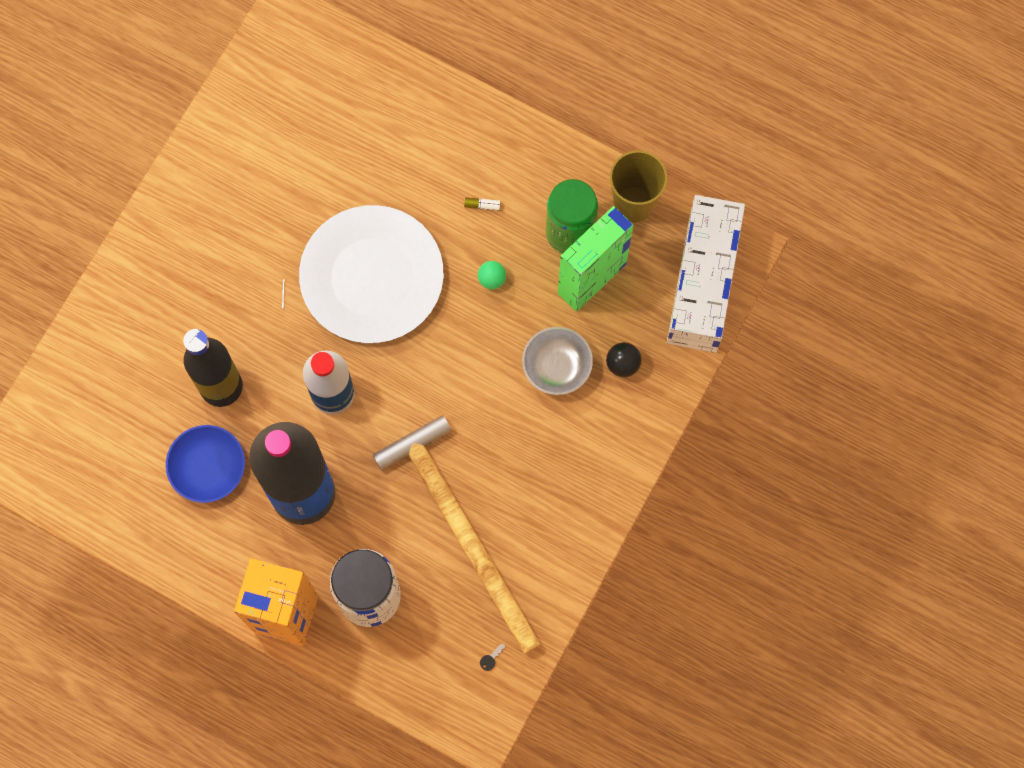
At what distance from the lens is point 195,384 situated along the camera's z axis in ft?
8.693

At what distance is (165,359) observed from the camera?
2.755 meters

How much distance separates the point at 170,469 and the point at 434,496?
1.182 ft

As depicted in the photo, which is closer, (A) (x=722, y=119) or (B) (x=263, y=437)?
(B) (x=263, y=437)

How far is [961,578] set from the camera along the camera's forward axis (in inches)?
132.41

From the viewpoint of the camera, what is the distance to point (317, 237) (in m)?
2.780

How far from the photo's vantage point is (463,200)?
2.814m

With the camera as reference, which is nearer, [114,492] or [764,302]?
[114,492]

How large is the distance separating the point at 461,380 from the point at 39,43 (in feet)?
4.318

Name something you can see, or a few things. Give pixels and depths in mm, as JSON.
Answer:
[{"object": "jar", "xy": [570, 213], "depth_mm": 2671}]

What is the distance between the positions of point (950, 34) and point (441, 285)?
1.332 meters

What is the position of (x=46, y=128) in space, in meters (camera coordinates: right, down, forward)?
(-0.834, -0.458, 3.566)

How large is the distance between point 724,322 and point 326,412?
557 millimetres

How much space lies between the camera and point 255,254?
279.4 cm

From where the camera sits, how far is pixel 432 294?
9.057 ft

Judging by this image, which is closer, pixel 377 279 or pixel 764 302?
pixel 377 279

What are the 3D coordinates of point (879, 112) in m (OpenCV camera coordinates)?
(0.660, -0.488, 3.575)

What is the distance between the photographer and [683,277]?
2707mm
